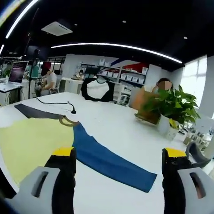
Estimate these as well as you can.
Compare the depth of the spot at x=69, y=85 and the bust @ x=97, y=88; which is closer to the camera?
Looks like the bust @ x=97, y=88.
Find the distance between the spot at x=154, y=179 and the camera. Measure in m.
Roughly 0.21 m from the viewpoint.
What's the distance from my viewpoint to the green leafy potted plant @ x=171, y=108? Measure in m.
About 0.48 m.
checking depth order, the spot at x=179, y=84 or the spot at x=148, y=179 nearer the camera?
The closer one is the spot at x=148, y=179.
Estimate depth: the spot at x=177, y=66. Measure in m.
About 3.37 m.
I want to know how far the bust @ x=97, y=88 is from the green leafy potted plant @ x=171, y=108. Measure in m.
Straight line: 0.97 m.
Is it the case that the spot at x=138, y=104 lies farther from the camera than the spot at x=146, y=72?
No
